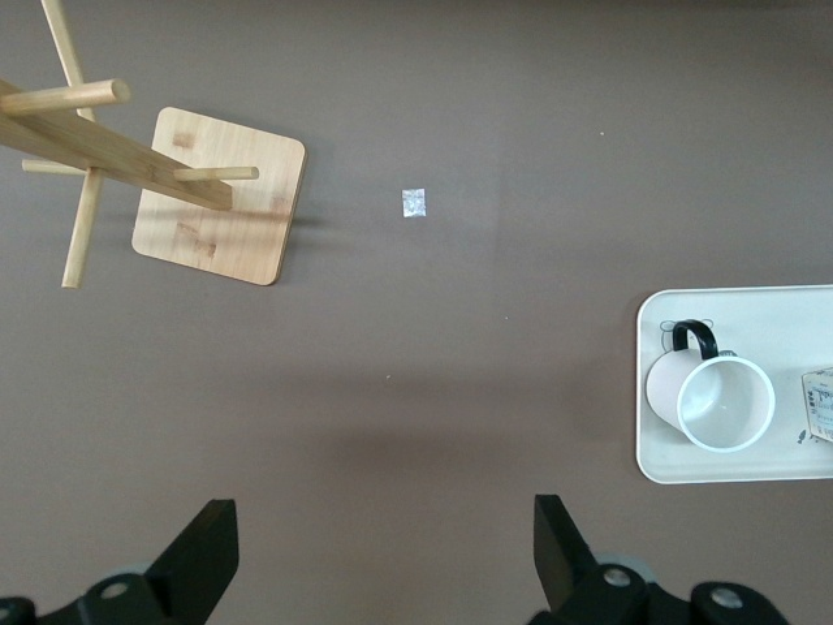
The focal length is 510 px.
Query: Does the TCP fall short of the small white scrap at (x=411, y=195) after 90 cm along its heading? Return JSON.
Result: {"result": false}
